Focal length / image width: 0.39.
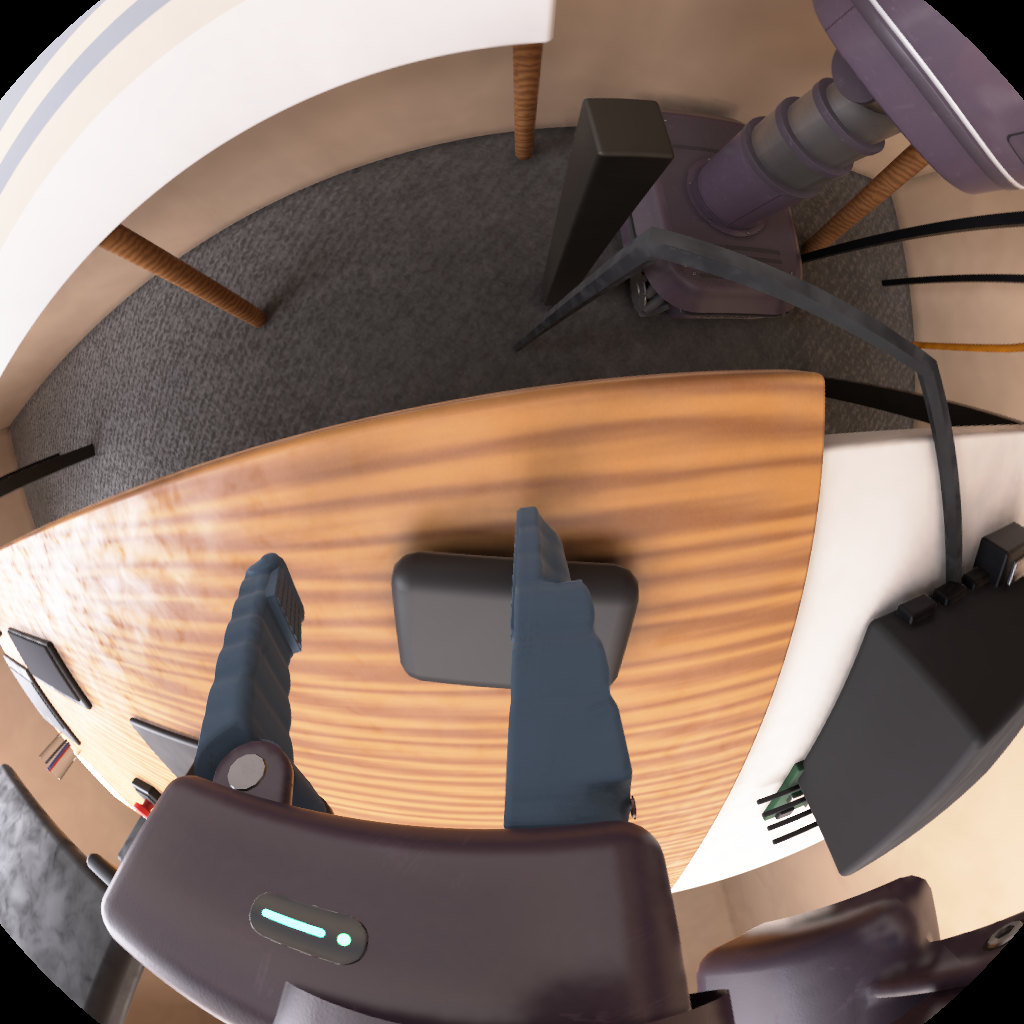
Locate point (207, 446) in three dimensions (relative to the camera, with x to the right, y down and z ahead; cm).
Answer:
(-96.6, -20.8, 98.7)

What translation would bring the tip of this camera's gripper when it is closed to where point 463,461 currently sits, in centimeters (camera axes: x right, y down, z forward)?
(-3.0, -4.1, 1.3)

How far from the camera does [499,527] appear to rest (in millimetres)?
219

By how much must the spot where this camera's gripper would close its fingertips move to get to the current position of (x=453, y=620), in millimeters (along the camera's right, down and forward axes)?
(-35, 43, 12)

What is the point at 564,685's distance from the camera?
0.078 m

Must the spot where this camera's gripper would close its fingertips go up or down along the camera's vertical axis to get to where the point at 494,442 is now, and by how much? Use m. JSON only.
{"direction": "up", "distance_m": 0.050}

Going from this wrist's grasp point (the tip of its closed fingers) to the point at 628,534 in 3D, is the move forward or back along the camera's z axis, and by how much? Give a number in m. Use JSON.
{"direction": "forward", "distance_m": 0.025}

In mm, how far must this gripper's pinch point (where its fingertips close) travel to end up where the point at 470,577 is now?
32

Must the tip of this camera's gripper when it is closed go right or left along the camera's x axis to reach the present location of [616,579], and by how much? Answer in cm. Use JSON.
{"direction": "right", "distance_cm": 5.1}

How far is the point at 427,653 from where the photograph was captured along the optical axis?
0.214 metres

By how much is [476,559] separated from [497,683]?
79 mm

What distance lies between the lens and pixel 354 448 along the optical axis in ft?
0.673

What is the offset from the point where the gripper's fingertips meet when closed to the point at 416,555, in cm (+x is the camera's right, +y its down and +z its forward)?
(-5.5, 0.9, 1.5)

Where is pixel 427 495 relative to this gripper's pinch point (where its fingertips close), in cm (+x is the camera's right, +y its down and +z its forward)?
(-5.0, -2.4, 2.1)

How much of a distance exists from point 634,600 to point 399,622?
13.0 cm

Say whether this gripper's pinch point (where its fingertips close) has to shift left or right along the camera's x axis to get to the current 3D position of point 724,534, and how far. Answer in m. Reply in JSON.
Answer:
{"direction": "right", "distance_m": 0.125}

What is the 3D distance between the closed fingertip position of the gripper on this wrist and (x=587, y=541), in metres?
0.047

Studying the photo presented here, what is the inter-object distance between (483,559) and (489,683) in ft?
0.259

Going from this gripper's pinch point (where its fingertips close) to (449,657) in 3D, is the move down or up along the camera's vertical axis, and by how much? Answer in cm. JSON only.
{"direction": "down", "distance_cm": 6.9}

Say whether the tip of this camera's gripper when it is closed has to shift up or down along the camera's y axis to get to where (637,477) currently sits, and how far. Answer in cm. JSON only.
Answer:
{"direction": "up", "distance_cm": 3.3}
